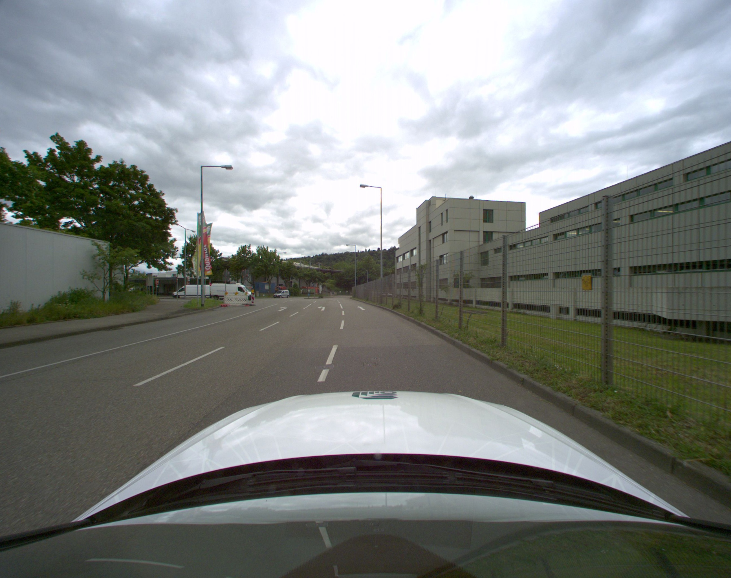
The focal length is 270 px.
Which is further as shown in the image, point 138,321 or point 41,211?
point 41,211

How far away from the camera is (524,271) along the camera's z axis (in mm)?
5314

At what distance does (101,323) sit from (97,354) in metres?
7.63

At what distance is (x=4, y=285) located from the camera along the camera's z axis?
12.8 metres

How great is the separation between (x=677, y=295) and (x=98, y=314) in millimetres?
29074

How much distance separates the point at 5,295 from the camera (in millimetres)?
12815

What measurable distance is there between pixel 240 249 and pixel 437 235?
44.8 m

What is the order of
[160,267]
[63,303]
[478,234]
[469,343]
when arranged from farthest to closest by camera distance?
[478,234], [160,267], [63,303], [469,343]

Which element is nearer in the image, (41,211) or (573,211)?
(573,211)

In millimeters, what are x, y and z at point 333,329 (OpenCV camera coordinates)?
(-1441, 1615, 10689)

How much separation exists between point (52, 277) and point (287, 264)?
6148 cm

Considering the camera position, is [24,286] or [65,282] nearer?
[24,286]

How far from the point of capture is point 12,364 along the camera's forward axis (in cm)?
617

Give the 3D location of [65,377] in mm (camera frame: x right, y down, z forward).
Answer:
(-5745, 1677, 5152)

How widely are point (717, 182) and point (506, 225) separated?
46.9 metres

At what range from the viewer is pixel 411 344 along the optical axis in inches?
299

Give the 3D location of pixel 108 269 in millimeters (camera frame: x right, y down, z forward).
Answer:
(-17200, -1156, 17942)

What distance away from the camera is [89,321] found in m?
13.0

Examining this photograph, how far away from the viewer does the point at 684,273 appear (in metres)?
18.3

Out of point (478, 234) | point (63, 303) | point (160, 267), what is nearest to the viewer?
point (63, 303)

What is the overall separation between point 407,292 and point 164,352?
40.0 feet

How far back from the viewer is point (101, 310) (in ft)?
48.1

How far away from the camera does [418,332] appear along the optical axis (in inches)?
382
